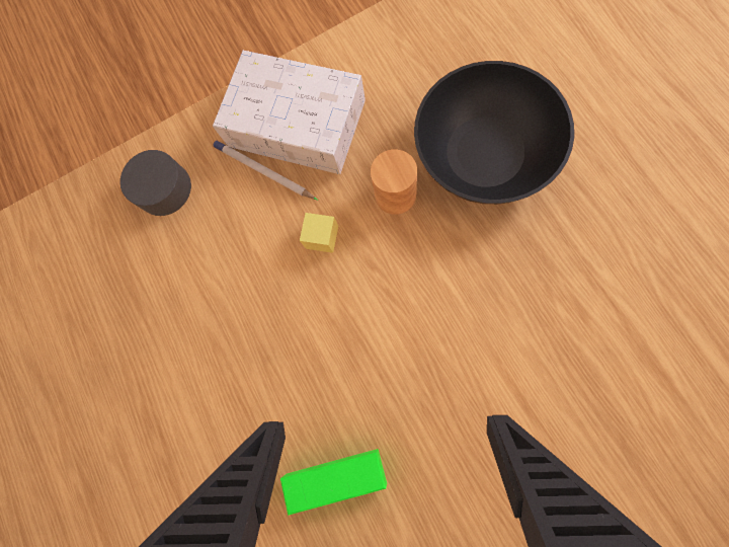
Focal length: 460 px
In the gripper frame, the vertical correction needed to align with the block seen at x=333, y=481 is 17.4 centimetres down.
The Euclidean distance from the gripper fingertips to the cylinder seen at x=155, y=182 is 34.7 centimetres.
In the pointing direction, the distance still to close between the jaws and the pen is 30.8 centimetres.
The move that takes the tool tip to the box seen at x=291, y=110, in its own frame, is 7.3 centimetres to the left, 8.0 centimetres up and 30.2 centimetres forward.
The block seen at x=333, y=481 lies ahead of the gripper tips, along the gripper axis, by 14.6 centimetres.
With respect to the fingers, the pen is located on the left.
